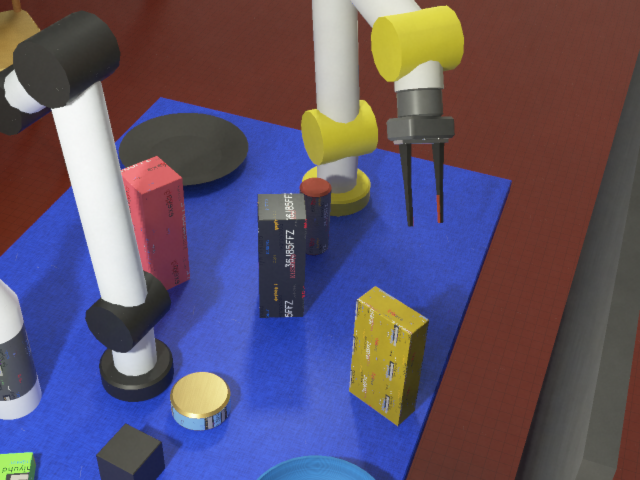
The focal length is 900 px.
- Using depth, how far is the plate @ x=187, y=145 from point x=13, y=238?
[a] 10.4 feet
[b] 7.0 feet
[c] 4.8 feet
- [c]
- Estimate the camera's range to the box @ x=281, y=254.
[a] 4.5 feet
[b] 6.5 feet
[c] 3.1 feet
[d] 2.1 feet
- [a]
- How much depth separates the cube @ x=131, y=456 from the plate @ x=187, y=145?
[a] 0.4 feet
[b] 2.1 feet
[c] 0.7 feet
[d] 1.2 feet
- [b]
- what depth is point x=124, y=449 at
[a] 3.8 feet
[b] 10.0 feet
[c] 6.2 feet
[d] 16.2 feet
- [a]
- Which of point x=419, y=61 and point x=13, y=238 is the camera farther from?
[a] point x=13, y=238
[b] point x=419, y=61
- [a]
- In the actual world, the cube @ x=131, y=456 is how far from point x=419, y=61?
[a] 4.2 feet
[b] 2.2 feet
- [b]
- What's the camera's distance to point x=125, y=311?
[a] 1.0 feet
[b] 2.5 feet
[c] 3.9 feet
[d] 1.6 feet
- [c]
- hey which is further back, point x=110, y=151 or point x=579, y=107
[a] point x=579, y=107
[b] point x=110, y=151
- [a]
